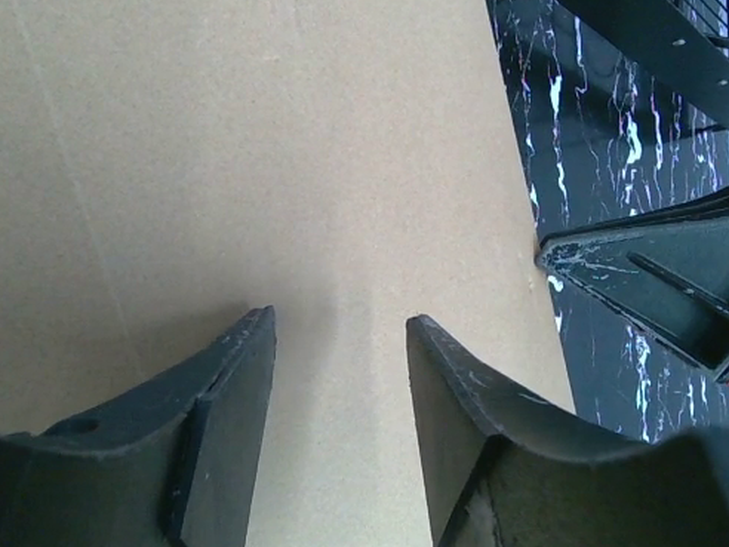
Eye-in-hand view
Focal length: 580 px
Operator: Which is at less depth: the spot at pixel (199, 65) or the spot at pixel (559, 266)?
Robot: spot at pixel (199, 65)
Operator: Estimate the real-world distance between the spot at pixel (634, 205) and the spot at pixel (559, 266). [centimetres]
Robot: 26.7
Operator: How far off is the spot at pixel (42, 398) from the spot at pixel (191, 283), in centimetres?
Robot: 4.2
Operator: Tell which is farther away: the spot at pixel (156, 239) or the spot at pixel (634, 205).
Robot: spot at pixel (634, 205)
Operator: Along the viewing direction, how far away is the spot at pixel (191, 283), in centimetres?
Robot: 14.5
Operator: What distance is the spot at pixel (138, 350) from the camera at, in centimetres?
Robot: 13.3
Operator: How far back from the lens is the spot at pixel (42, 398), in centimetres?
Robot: 11.9
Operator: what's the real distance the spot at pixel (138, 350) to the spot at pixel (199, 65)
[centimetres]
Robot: 7.4
